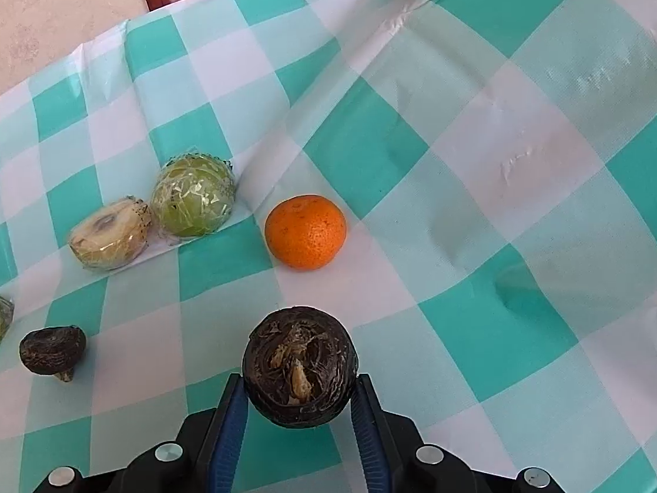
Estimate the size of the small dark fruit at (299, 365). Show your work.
Actual size ≈ 3.9 cm
Edges: (299, 307), (299, 427)
Apparent size = 427 − 307 = 120 px
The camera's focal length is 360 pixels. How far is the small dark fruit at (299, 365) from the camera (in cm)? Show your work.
Distance = focal length × actual size / apparent size = 360 × 3.9 / 120 = 11.7 cm
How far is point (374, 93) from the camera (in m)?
0.155
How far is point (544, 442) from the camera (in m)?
0.105
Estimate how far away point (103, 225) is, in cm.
22.2
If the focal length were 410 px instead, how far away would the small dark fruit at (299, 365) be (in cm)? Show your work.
Distance = focal length × actual size / apparent size = 410 × 3.9 / 120 = 13.3 cm
